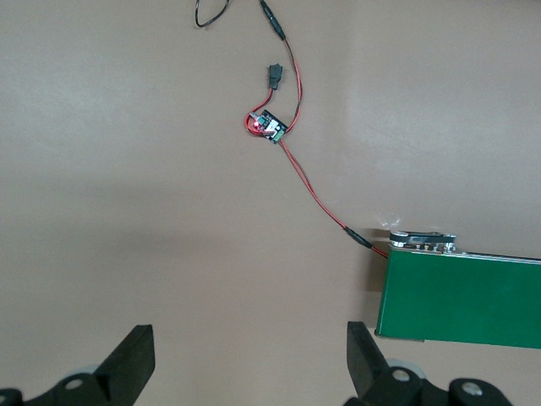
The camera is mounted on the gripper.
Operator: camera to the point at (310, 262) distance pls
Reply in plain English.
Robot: 591 millimetres or so.
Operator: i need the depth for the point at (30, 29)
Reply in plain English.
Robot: Somewhere near 516 millimetres.
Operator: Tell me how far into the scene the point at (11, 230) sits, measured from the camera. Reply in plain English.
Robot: 566 millimetres from the camera.
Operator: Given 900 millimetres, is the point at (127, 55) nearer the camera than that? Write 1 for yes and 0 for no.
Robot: 1
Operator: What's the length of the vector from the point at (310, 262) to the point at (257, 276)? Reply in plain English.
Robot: It comes to 99 millimetres.
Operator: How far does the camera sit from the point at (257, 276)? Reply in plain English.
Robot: 592 millimetres.
